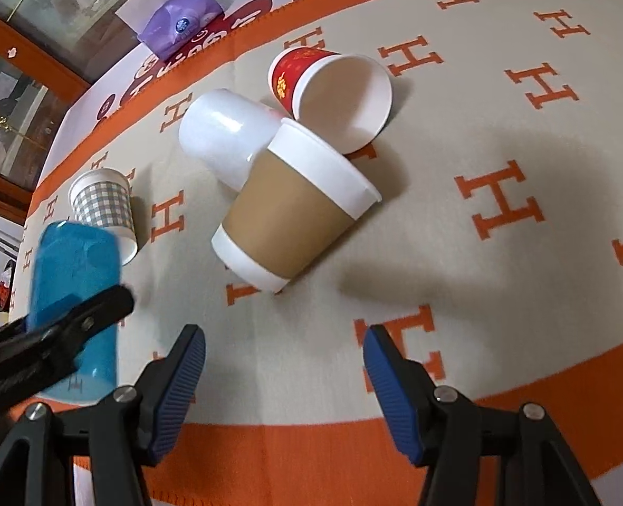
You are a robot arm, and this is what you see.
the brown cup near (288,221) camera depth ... 164 mm
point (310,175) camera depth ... 155 mm
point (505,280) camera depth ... 157 mm
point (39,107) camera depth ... 1125 mm
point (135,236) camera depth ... 295 mm
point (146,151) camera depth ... 339 mm
